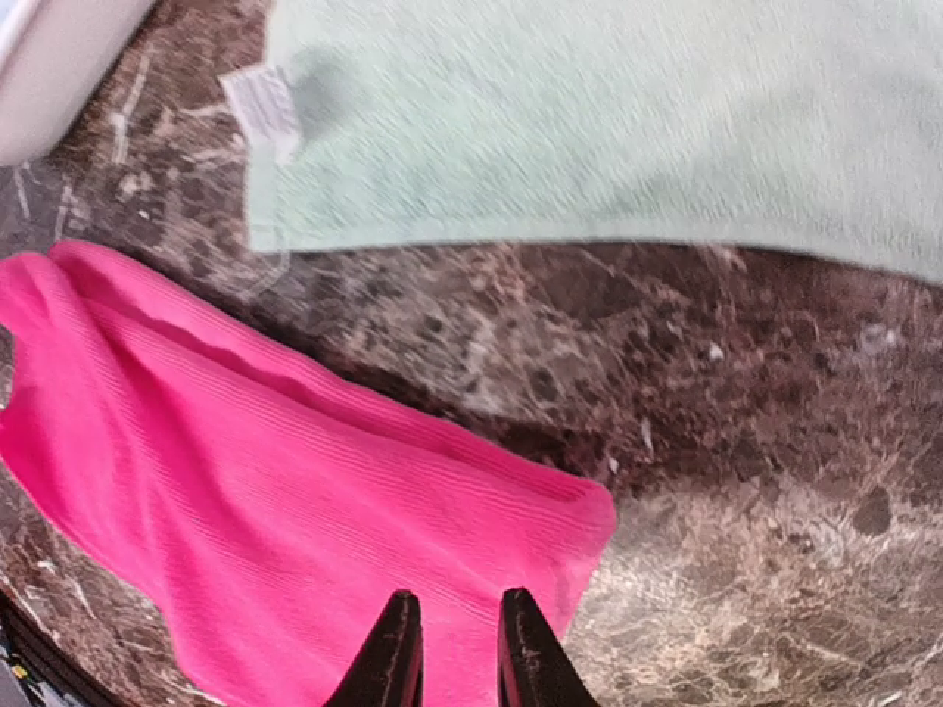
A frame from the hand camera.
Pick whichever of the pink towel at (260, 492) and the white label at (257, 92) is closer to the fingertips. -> pink towel
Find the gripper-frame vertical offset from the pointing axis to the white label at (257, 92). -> up: 10.3 cm
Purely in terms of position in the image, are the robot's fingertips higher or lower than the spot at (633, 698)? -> higher
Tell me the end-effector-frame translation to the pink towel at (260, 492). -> left: 7.0 cm; down: 2.7 cm; forward: 6.5 cm
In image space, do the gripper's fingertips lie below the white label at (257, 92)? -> yes
